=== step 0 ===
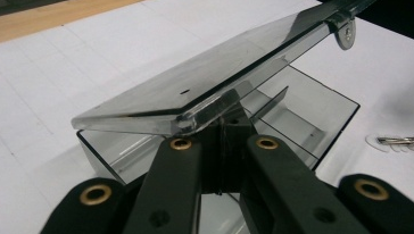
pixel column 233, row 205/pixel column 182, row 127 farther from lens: Pixel column 233, row 205.
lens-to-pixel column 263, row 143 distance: 8.2 cm.
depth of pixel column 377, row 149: 24.0 cm.
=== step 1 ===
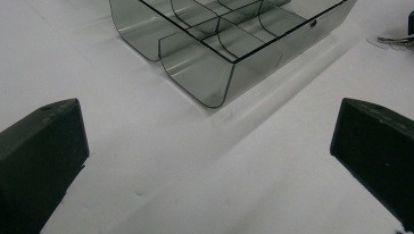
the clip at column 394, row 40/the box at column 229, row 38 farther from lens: The clip.
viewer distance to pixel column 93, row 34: 19.8 cm.
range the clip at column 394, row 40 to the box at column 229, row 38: 18.4 cm.
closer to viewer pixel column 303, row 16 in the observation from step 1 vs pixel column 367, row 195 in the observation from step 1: Pixel column 367, row 195 in the observation from step 1.
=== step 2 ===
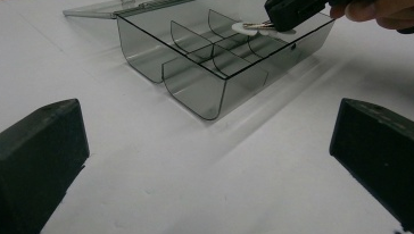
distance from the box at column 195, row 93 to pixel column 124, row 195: 8.5 cm.
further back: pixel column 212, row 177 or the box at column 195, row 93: The box at column 195, row 93.
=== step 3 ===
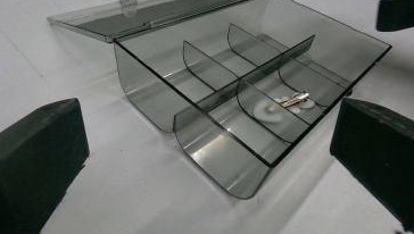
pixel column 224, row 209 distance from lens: 13.5 cm.
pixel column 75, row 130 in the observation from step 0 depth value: 20.0 cm.
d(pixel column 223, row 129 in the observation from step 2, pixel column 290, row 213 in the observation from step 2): 7.3 cm.
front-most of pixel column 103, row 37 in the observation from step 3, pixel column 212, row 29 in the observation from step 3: Pixel column 103, row 37 in the observation from step 3.
